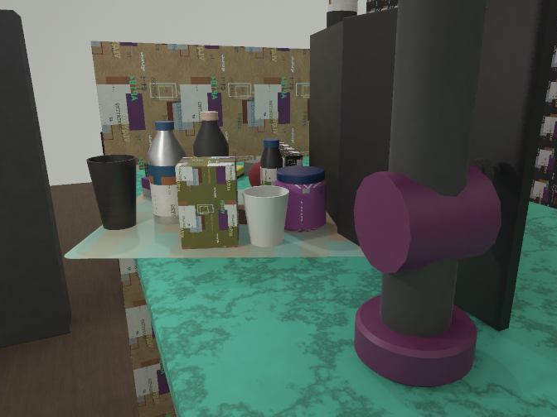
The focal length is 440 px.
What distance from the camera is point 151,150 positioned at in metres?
0.734

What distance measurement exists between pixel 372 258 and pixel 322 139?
0.488 metres

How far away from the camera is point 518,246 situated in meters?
0.399

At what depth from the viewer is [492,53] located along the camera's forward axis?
38.9 cm

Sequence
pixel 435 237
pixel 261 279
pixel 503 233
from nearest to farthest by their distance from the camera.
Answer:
pixel 435 237 → pixel 503 233 → pixel 261 279

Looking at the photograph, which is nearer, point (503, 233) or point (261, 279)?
point (503, 233)

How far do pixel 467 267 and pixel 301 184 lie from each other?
1.009 feet

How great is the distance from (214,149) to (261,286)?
30.3 centimetres

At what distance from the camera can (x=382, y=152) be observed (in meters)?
0.562

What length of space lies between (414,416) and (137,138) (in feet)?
3.650

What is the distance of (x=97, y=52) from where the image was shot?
116.4 cm

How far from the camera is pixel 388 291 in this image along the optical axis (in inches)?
14.68

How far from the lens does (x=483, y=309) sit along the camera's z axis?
0.437 m

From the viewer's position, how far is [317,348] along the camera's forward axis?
1.349 ft

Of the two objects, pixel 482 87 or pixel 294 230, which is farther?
pixel 294 230

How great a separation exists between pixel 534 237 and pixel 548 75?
15.83 inches

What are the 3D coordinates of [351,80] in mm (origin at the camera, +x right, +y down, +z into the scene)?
(102, -179, 607)

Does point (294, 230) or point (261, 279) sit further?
point (294, 230)

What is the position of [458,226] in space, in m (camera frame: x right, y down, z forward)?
(0.138, 0.014, 0.327)

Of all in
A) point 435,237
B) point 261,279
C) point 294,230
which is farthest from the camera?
point 294,230

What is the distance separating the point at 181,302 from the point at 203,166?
200 millimetres

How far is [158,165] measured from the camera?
730mm

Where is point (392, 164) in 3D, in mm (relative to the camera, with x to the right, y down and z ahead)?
(92, -36, 347)
